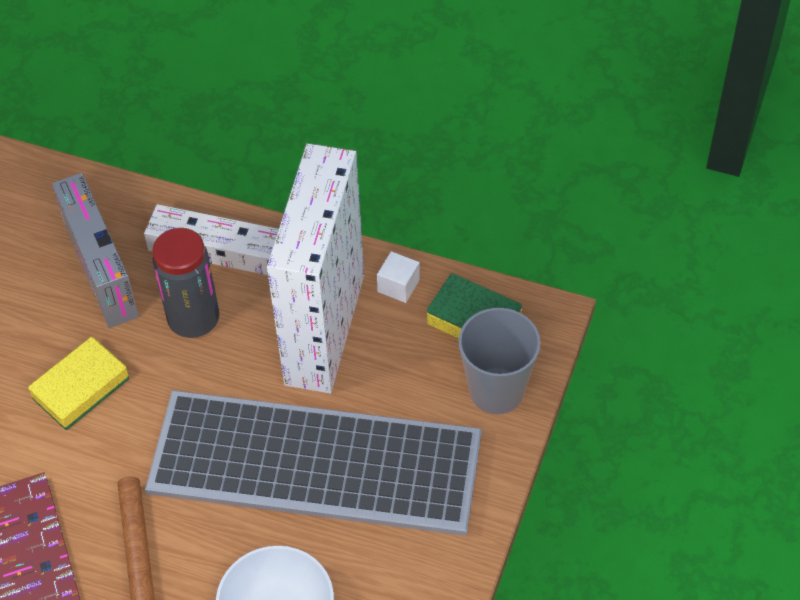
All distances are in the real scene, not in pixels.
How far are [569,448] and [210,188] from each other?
849 mm

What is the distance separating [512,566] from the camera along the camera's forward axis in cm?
263.8

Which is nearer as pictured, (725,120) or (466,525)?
(466,525)

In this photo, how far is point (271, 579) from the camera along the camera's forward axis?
1.768 metres

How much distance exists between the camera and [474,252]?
9.811 ft

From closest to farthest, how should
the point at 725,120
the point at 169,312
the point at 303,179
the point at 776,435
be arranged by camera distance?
the point at 303,179, the point at 169,312, the point at 776,435, the point at 725,120

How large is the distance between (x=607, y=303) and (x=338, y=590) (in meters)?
1.271

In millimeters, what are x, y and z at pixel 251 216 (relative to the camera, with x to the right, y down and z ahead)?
(-184, -104, 2053)

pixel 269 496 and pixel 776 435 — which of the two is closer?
pixel 269 496

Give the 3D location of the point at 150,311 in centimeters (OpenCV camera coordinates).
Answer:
(-29.8, 1.4, 197.5)

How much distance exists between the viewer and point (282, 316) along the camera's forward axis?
70.51 inches

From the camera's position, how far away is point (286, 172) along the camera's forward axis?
3104mm

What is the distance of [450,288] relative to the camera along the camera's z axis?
76.73 inches

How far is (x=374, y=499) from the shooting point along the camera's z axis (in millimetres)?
1808

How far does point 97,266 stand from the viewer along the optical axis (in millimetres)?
1907

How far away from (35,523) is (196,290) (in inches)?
12.30

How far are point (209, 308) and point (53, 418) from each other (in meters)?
0.217
